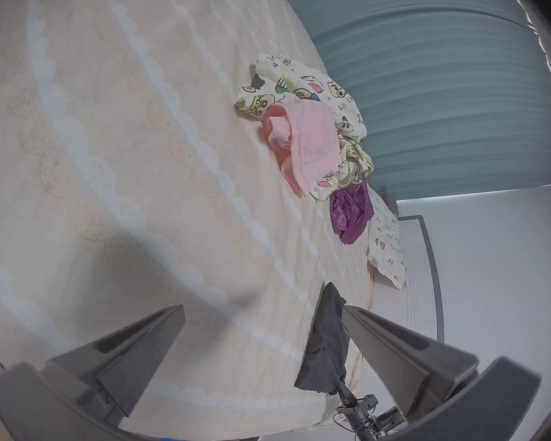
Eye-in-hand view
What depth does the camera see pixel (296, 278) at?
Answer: ~23.2cm
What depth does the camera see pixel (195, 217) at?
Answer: ~11.8cm
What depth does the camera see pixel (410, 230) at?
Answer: ~118.0cm
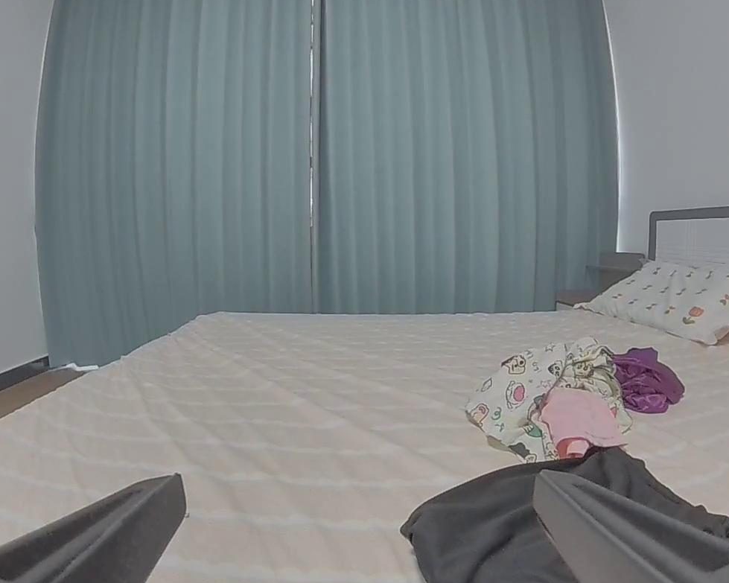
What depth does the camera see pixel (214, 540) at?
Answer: ~32.9cm
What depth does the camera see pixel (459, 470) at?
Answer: ~47.0cm
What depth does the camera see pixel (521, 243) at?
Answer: ~187.5cm
